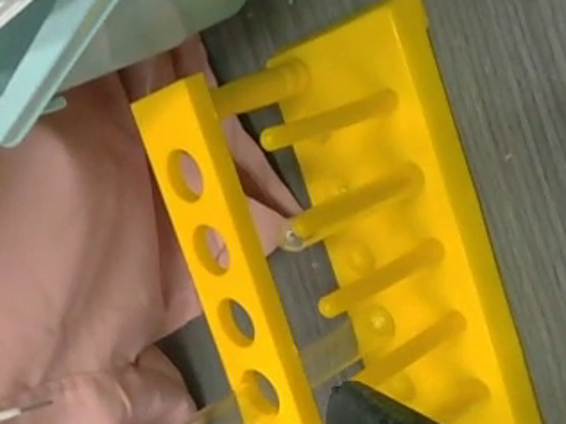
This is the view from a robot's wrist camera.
depth of the spot at (102, 389)
[mm] Roughly is fine. Return JSON. -> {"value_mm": 450}
How far is the spot at (38, 373) from me, looking through this camera? [mm] Roughly is fine. Return JSON. -> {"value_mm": 422}
So which is further, the spot at (13, 262) or the spot at (196, 9)? Return JSON. -> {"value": "spot at (13, 262)"}
Distance of the spot at (36, 199) from the lens? [mm] Roughly is fine. Return JSON. -> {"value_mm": 383}
Which is at a greater distance from the camera, the spot at (233, 118) or the spot at (502, 142)? Return JSON. -> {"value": "spot at (233, 118)"}
